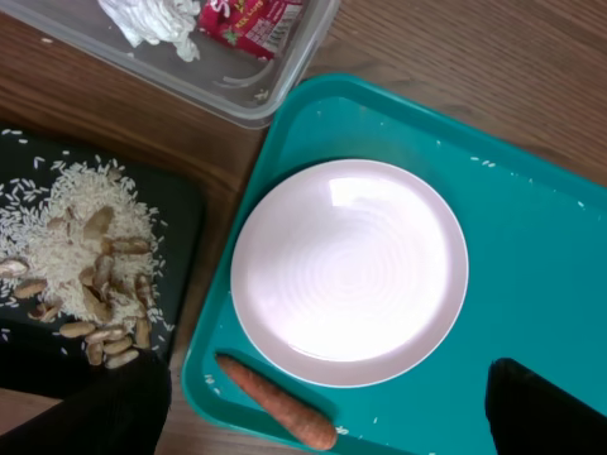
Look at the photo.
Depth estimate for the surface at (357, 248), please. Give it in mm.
331
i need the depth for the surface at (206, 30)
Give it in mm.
265
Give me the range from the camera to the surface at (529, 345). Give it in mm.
359
